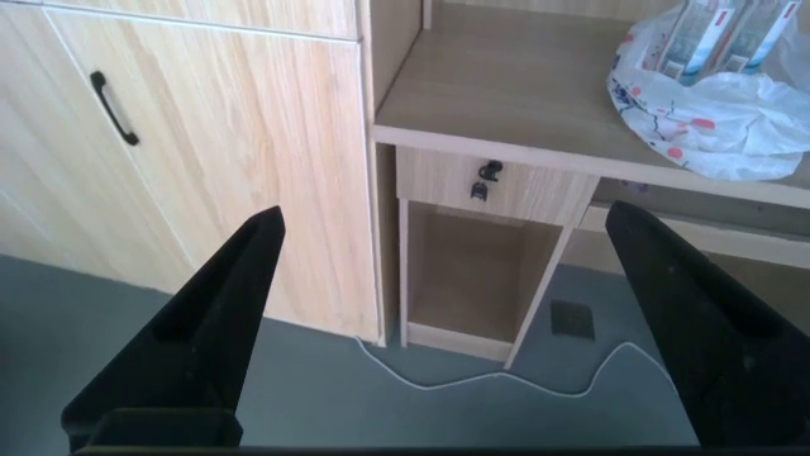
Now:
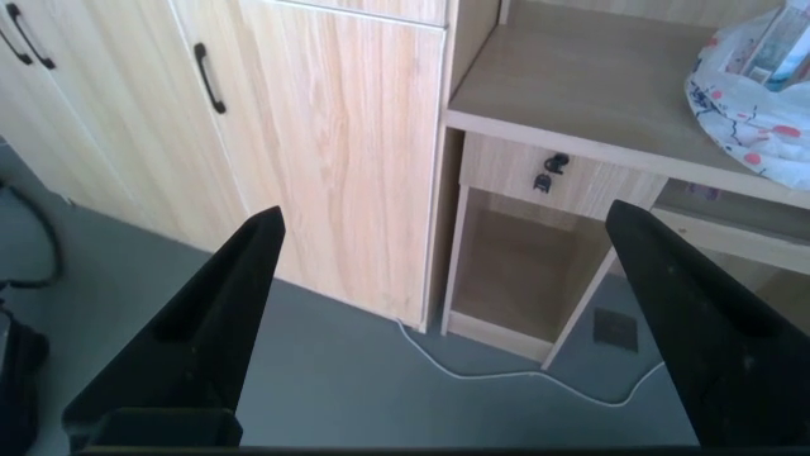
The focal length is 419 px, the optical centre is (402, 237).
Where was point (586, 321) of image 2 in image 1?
[543, 315]
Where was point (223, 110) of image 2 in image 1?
[135, 141]
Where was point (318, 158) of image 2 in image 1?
[247, 184]
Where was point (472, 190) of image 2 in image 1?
[412, 203]
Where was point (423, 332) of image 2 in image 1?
[383, 346]
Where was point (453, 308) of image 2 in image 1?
[410, 319]
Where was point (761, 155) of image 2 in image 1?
[682, 148]
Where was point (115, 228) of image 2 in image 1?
[38, 273]
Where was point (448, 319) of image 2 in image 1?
[407, 331]
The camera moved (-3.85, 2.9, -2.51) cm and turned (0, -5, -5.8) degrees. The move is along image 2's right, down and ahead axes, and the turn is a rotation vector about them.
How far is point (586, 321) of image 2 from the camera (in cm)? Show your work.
Match in image 1: (543, 315)
Lens distortion: small
Corrected for the turn = (543, 315) rotated by (0, 5, 5.8) degrees = (576, 334)
Disparity in y = 334 - 321 = 13 px
Pixels from centre = 334 - 237 = 97 px
Depth = (focal length · move down - pixels from centre · move ahead) / disparity = (419 · 2.9 - 97 · (-2.51)) / 13 = (1215.1 - (-243.47)) / 13 = 1458.57 / 13 = 112.2 cm
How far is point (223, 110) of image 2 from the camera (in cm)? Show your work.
Match in image 1: (135, 141)
Lens distortion: small
Corrected for the turn = (135, 141) rotated by (0, 5, 5.8) degrees = (194, 122)
Disparity in x = 194 - 223 = -29 px
Pixels from centre = 194 - 402 = -208 px
Depth = (focal length · move right - pixels from centre · move ahead) / disparity = (419 · (-3.85) - (-208) · (-2.51)) / (-29) = (-1613.15 - 522.08) / (-29) = -2135.23 / (-29) = 73.6 cm
